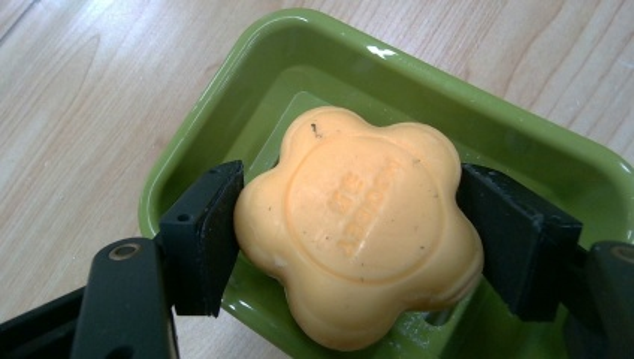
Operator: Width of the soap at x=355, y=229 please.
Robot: approximately 51 millimetres
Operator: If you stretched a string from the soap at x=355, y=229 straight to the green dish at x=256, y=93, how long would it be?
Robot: approximately 74 millimetres
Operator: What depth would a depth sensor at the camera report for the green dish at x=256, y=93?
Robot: approximately 119 millimetres
